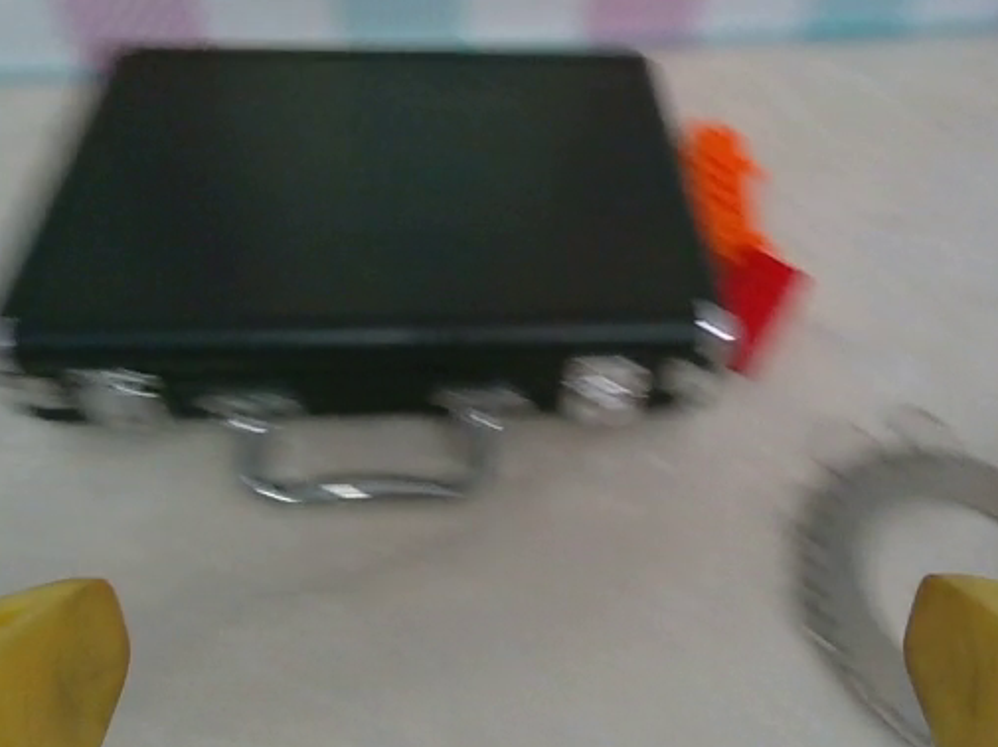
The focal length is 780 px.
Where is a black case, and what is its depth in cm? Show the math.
Pixel: (350, 232)
Edges: (32, 235), (692, 223)
Apparent span = √((692 − 32)² + (235 − 223)²) = 660 px
True span ≈ 28.2 cm
Depth = focal length × true span ÷ apparent span = 780 × 28.2 ÷ 660 = 33.3 cm
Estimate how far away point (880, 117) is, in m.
0.512
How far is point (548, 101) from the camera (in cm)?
39.5
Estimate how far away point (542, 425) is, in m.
0.352
